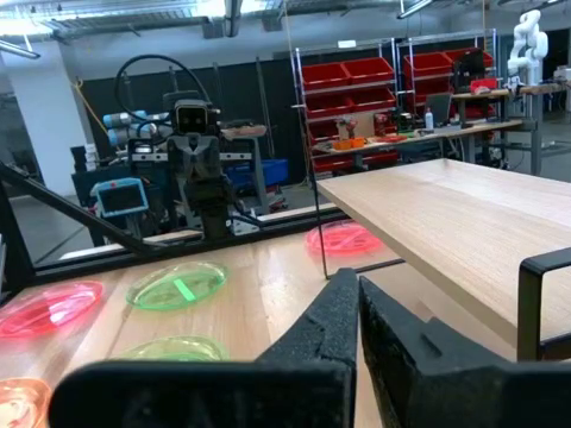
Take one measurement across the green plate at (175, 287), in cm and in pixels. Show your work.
Physical span ≈ 15.0 cm
Edge pixels: (128, 299), (226, 274)
Apparent span = √((226 − 128)² + (299 − 274)²) = 101 px
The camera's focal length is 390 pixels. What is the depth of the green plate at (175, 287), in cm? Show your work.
Distance from the camera = focal length × physical span / apparent span = 390 × 15.0 / 101 = 57.9 cm
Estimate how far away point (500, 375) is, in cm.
3.5
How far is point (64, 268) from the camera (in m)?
0.715
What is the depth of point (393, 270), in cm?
55.6
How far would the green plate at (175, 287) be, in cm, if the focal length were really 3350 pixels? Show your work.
Distance from the camera = focal length × physical span / apparent span = 3350 × 15.0 / 101 = 497.5 cm
